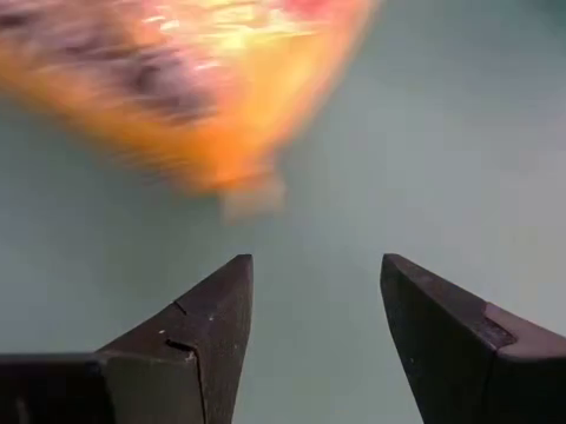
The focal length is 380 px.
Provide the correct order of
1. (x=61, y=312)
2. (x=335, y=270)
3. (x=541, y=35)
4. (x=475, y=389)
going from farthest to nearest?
(x=541, y=35) > (x=335, y=270) > (x=61, y=312) > (x=475, y=389)

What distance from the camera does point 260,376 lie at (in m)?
0.138

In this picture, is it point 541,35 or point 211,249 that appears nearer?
point 211,249

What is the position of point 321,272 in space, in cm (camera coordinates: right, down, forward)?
(1.5, 2.4, 14.9)

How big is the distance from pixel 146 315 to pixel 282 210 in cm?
6.1

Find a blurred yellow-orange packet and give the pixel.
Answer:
(186,81)

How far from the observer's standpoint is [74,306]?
0.418 ft

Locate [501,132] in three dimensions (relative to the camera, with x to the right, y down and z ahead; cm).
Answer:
(10.5, -3.8, 18.1)

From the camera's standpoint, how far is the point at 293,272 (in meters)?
0.147

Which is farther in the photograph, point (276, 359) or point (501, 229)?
point (501, 229)

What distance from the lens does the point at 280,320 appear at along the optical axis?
0.143m

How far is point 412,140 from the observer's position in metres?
0.168

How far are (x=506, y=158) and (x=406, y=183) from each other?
57mm

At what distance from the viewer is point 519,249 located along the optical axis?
0.173 m

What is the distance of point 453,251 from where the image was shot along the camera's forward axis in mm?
165

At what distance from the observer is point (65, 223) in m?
0.131

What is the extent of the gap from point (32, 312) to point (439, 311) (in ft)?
0.403

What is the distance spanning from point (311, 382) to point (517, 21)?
203mm
